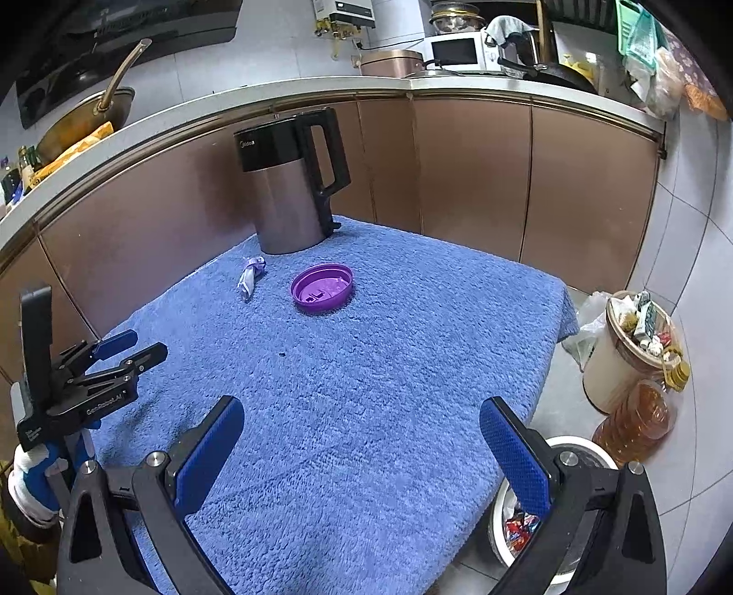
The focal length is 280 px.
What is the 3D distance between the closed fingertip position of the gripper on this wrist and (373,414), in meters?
0.114

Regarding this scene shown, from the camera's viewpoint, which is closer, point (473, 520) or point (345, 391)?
point (473, 520)

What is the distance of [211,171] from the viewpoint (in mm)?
462

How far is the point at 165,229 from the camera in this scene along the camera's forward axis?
43.6 centimetres

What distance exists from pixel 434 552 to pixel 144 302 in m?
0.611

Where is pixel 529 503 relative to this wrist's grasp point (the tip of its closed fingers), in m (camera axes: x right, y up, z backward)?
(0.049, -0.020, 0.069)

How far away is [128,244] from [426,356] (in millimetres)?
545

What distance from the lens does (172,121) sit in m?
0.342

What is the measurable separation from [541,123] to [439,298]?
79.6 centimetres

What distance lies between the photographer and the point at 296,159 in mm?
402

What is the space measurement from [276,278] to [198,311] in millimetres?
141

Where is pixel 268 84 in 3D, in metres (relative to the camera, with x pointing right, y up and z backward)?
(-0.211, 0.524, -0.447)

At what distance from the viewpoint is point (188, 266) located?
507 millimetres

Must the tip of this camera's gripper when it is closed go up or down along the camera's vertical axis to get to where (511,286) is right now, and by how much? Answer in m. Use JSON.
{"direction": "up", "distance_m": 0.078}

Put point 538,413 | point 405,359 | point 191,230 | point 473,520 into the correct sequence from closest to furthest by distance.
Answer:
point 473,520
point 405,359
point 191,230
point 538,413

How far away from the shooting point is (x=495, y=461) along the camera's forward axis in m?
0.180

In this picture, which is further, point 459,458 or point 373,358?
point 373,358

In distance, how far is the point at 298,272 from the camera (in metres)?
0.429

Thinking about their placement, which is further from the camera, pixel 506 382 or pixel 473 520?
pixel 506 382

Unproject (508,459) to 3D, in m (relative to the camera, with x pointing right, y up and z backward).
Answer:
(0.051, -0.049, -0.080)

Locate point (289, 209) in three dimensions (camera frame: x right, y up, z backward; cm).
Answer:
(-12.5, 18.5, -44.8)

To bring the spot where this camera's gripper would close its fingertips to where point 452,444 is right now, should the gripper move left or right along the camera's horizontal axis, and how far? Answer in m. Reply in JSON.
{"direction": "right", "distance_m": 0.070}

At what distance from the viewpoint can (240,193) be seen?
0.537 m

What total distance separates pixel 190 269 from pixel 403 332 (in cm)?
47.3

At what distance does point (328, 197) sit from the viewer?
1.546ft

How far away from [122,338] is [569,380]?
102.9 centimetres

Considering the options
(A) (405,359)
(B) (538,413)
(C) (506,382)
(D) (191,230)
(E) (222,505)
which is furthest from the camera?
(B) (538,413)
